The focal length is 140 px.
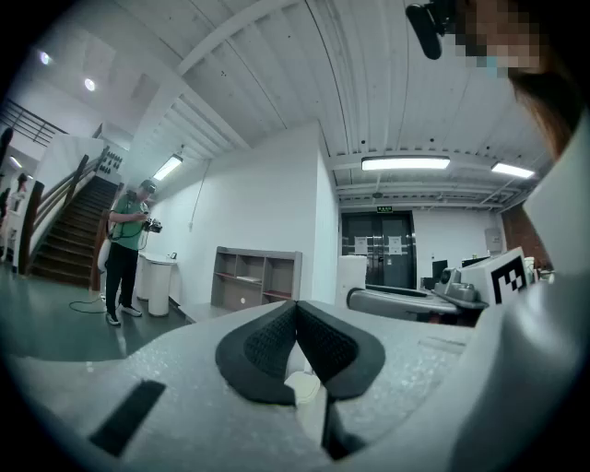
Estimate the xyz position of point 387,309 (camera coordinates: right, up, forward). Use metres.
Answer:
(0.079, -0.065, 0.098)

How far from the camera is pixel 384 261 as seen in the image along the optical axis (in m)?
3.117

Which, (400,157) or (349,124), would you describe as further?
(349,124)

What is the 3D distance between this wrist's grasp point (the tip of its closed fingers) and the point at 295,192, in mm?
1228

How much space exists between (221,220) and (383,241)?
3586 mm

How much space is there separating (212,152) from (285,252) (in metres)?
2.209

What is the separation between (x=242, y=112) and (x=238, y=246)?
1.614 metres

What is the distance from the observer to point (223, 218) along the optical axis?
1.568 meters

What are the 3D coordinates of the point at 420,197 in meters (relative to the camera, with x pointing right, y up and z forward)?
(3.159, 0.907, 2.750)

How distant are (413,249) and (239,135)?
423.5 cm

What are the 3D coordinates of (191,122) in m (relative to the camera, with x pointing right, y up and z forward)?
(-1.424, 1.530, 1.326)

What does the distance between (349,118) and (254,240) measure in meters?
1.809

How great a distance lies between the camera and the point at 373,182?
254.9 centimetres

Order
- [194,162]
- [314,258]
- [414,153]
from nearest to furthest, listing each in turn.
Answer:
[314,258]
[414,153]
[194,162]

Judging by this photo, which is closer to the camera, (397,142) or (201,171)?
(397,142)

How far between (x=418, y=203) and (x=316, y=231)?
130.52 inches

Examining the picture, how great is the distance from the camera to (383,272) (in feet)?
10.083

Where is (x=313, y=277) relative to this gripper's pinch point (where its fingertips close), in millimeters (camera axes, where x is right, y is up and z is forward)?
(134, -280, 925)

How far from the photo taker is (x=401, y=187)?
2.231m

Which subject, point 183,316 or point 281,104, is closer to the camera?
point 281,104

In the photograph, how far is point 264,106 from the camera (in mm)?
1265

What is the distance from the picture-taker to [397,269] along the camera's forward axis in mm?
2948

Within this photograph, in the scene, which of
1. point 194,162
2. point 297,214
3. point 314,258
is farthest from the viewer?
point 194,162

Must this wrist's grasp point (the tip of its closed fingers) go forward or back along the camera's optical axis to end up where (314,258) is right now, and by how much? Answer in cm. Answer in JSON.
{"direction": "forward", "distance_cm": 95.5}

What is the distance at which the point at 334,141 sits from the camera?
68.47 inches

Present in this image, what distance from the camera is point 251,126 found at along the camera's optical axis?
1.539 meters

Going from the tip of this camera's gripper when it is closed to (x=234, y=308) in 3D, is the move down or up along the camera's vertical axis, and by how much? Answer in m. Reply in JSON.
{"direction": "down", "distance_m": 0.679}
